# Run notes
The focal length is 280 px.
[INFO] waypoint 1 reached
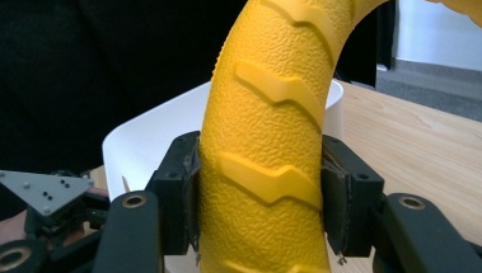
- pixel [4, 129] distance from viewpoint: 41 inches
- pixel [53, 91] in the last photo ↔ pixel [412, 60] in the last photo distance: 74 inches
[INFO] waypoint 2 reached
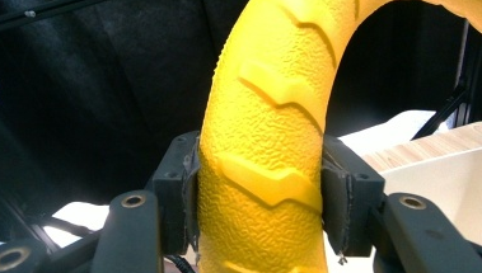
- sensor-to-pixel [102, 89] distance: 42 inches
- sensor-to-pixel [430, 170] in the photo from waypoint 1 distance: 14 inches
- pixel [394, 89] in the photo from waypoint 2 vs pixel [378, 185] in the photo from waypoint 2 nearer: pixel [378, 185] in the photo from waypoint 2
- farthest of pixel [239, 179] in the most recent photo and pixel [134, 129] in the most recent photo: pixel [134, 129] in the most recent photo
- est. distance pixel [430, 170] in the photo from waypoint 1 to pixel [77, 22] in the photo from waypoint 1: 49 inches
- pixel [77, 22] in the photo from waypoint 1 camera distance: 42 inches
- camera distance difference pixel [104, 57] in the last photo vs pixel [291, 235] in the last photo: 36 inches
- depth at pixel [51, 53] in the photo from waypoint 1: 41 inches
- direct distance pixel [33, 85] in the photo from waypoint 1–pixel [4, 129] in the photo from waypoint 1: 8 inches
